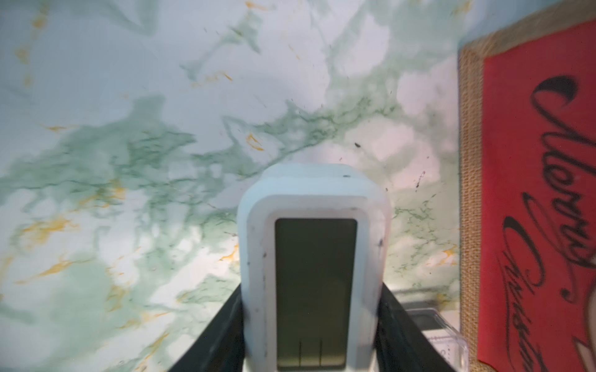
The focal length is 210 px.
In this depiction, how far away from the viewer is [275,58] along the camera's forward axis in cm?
12.2

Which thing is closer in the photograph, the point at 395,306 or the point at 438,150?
the point at 395,306

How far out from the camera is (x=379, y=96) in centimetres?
13.4

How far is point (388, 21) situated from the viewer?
0.128 meters

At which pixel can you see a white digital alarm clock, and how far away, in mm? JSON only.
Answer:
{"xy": [314, 200], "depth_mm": 69}

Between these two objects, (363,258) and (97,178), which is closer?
(363,258)

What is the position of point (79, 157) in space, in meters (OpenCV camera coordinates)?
(-0.126, -0.009, 0.115)

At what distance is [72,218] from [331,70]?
0.562 feet

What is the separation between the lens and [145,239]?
0.127 m

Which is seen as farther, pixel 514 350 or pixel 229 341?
pixel 514 350

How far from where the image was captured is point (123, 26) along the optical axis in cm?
10.9

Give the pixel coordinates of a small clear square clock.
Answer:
(442, 335)

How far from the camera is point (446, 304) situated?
0.168 m

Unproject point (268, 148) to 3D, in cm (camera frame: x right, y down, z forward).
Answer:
(-2.4, -1.6, 12.9)

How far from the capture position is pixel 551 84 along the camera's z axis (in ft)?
0.337

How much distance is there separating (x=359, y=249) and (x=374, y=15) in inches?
5.05

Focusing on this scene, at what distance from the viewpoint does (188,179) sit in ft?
0.410

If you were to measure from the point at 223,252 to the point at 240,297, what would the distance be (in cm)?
6.5

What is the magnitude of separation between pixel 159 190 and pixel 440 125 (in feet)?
0.607
